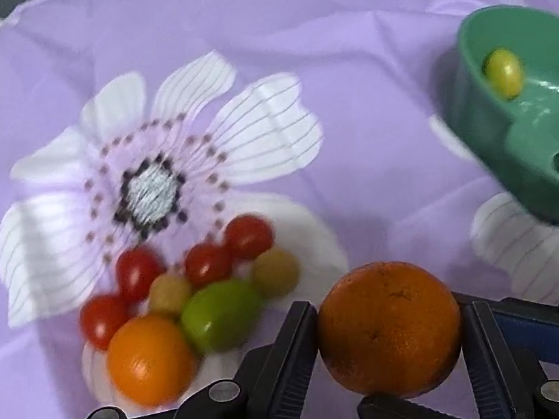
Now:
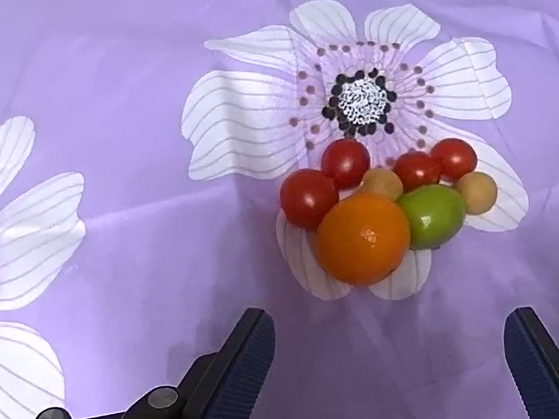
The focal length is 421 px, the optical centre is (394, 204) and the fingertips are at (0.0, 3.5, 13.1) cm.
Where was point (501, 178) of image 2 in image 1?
[311, 240]
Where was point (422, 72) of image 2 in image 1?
[211, 140]
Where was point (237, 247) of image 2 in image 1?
[50, 392]
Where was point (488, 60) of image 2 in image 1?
[290, 99]
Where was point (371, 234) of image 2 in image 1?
[140, 366]
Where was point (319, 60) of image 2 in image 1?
[104, 161]
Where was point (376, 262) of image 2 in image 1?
[157, 389]
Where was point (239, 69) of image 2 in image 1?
[35, 194]
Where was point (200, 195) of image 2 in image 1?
[19, 341]
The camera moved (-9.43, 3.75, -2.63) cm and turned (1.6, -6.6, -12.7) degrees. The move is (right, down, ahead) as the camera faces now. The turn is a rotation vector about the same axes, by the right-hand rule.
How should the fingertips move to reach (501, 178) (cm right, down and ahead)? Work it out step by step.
Same point in image 1: (311, 240)
Lens distortion: small
Corrected for the turn = (311, 240) rotated by (-1.6, 6.6, 12.7) degrees = (353, 238)
Shift in x = 353 - 501 = -148 px
Pixels from centre = 353 - 394 = -41 px
Depth = (focal length * move right - pixels from centre * move ahead) / shift = (421 * (-9.43) - (-41) * (-2.63)) / (-148) = (-3970.03 - 107.83) / (-148) = -4077.86 / (-148) = 27.6 cm
Right of the camera ~ 7.2 cm
Down from the camera ~ -1.8 cm
From the fingertips = (right, down, depth) - fingertips = (7.2, -1.8, 27.6) - (0.0, 3.5, 13.1) = (7.2, -5.3, 14.5) cm
Between the fingers? no
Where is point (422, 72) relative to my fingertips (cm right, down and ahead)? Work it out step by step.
Same point in image 1: (211, 140)
Lens distortion: too large to triangulate
Estimated depth ~ 28.5 cm
Right of the camera ~ 2.0 cm
Down from the camera ~ -9.3 cm
From the fingertips = (right, down, depth) - fingertips = (2.0, -9.3, 28.5) - (0.0, 3.5, 13.1) = (2.0, -12.8, 15.4) cm
Between the fingers? no
